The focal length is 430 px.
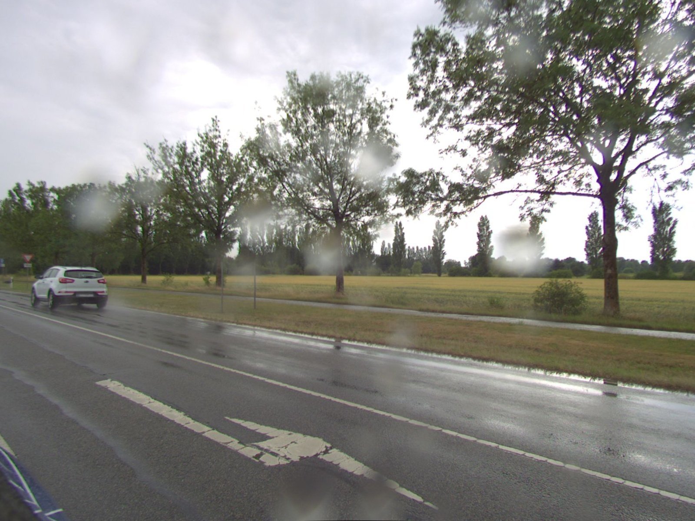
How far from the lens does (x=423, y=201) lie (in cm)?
1680

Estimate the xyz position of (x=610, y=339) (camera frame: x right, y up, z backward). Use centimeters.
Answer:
(604, -176, -977)

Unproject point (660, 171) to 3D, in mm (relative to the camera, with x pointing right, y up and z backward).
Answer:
(11865, 3267, -15996)

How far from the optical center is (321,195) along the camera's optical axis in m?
25.1

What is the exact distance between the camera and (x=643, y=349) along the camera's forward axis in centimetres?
862

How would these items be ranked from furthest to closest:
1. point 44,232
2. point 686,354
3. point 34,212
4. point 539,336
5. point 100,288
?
point 34,212, point 44,232, point 100,288, point 539,336, point 686,354

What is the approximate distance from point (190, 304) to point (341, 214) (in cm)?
895

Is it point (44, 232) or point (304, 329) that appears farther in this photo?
point (44, 232)

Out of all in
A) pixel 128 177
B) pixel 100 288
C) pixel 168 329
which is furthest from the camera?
pixel 128 177

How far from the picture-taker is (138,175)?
42.6m

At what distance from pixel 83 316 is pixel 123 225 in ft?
83.4

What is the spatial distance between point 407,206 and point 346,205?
738cm

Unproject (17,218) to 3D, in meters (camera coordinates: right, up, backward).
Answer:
(-42.75, 5.35, -57.68)

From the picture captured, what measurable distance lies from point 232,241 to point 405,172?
19.4 meters

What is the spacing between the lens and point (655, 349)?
28.5ft

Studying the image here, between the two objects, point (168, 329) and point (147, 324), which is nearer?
point (168, 329)

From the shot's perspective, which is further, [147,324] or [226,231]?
[226,231]

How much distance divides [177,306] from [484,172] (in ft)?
48.5

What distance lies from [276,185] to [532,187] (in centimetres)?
1448

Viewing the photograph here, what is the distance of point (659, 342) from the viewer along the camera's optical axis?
9289 millimetres

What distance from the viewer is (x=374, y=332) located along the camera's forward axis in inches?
459

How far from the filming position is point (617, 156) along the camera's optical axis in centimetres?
1316

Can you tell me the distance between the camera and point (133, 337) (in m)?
9.78
